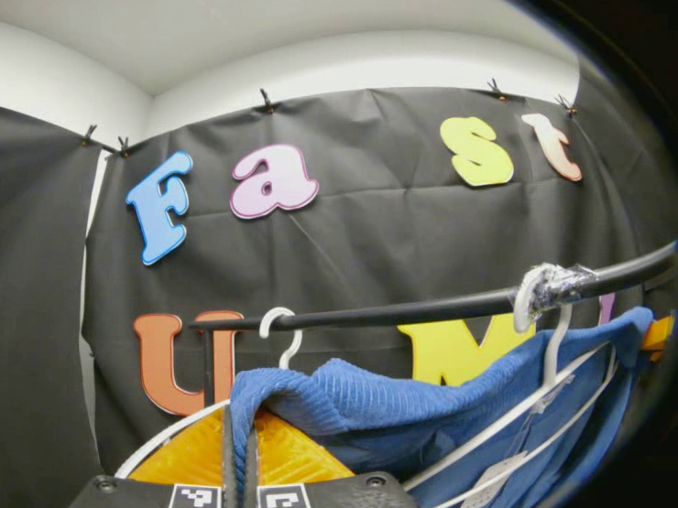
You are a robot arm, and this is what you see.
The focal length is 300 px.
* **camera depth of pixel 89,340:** 0.519 m
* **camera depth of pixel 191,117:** 1.230 m
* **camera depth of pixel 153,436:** 0.477 m
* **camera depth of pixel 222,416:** 0.105 m
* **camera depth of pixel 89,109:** 0.921 m
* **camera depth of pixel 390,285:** 0.583 m
